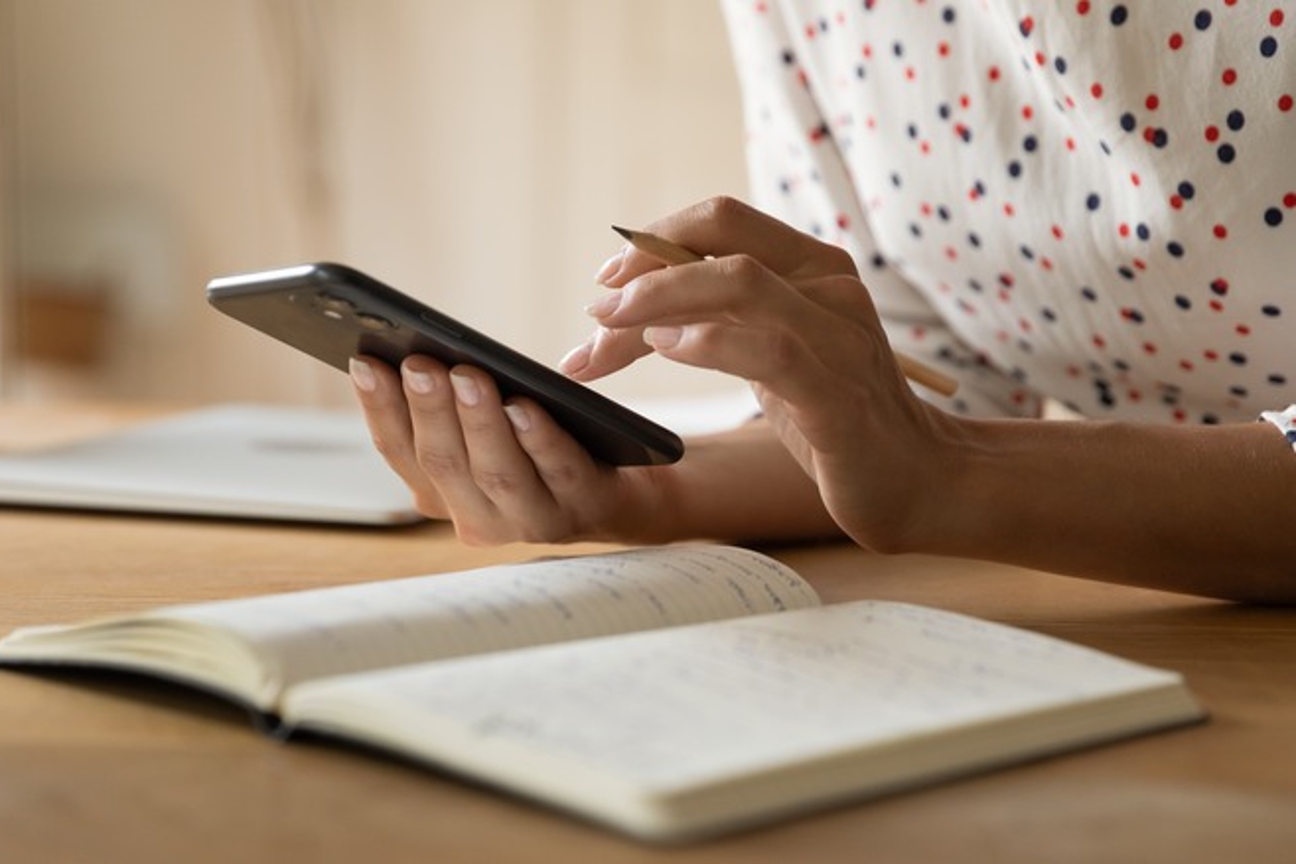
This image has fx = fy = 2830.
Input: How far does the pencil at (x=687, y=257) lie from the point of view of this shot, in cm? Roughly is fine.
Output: 88 centimeters
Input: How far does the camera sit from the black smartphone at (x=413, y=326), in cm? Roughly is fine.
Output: 87 centimeters
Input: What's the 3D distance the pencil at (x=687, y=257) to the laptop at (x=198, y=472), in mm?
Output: 331 millimeters
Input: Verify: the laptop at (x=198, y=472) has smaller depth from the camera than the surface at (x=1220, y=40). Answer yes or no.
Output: no
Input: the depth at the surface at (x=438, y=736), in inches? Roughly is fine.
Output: 27 inches
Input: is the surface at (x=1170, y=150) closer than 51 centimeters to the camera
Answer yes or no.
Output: no
